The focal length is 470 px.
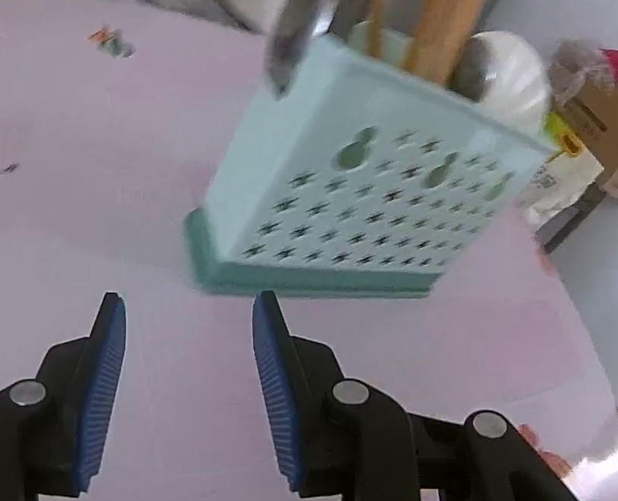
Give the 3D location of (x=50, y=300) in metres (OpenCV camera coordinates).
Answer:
(-0.114, 0.025, 0.187)

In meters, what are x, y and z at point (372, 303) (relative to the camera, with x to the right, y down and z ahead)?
(0.043, 0.035, 0.309)

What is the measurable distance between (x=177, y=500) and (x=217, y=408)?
0.159ft

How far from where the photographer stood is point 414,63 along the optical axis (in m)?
0.191

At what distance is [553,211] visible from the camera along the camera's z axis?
1282mm

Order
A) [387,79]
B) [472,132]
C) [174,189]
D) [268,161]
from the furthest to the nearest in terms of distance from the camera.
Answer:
1. [174,189]
2. [472,132]
3. [268,161]
4. [387,79]

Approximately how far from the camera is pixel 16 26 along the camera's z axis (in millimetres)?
304

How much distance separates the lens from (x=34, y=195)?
0.713ft

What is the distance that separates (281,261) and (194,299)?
4.9 cm

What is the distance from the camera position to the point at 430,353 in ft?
1.011

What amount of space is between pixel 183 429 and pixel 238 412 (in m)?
0.029

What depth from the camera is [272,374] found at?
0.320 ft

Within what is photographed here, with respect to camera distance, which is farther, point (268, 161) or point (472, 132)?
point (472, 132)

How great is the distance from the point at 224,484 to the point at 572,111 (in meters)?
1.548

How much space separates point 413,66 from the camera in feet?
0.636

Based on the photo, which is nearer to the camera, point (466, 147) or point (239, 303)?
point (466, 147)

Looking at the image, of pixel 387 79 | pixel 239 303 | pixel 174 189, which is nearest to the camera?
pixel 387 79

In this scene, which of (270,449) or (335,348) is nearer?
(270,449)

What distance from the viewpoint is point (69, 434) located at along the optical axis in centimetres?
6.6

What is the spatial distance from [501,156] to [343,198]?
0.097 meters

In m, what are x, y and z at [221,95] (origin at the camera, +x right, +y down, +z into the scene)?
(-0.073, -0.135, 0.387)

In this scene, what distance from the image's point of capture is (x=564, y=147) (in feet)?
4.241

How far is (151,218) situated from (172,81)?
168 millimetres
